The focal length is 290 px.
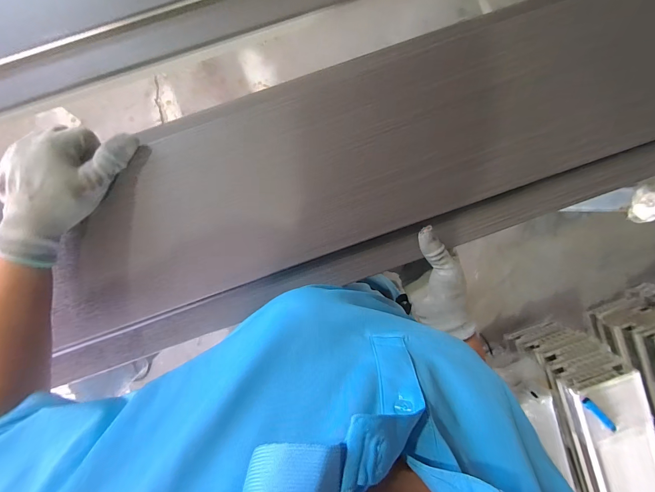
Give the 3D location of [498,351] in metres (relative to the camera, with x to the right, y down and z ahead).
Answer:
(0.757, 0.468, 1.300)

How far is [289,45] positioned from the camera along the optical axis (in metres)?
1.222

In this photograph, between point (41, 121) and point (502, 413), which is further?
point (41, 121)

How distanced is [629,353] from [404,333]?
4.970 ft

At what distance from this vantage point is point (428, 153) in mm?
323

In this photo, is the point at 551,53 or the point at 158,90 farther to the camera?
the point at 158,90

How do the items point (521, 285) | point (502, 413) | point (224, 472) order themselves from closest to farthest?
point (224, 472) → point (502, 413) → point (521, 285)

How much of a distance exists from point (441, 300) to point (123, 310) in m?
0.357

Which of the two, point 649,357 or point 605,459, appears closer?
point 605,459

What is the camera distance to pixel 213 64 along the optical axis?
3.800 feet

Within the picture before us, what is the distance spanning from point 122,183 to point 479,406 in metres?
0.392

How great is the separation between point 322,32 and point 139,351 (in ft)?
4.358

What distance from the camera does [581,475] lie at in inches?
40.17

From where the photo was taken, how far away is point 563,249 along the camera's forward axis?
57.19 inches

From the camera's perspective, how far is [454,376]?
0.797 ft

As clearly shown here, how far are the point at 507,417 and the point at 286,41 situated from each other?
1.421 m

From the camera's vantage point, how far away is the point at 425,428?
18.8 cm

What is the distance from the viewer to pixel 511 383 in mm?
1202

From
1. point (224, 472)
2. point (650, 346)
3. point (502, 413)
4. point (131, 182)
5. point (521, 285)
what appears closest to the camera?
point (224, 472)

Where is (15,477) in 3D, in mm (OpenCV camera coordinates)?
(-184, 136, 172)

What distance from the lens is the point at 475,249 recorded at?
1344 millimetres

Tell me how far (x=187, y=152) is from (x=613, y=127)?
46.7 cm

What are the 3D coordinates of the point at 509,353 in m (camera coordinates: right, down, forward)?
(0.777, 0.460, 1.250)
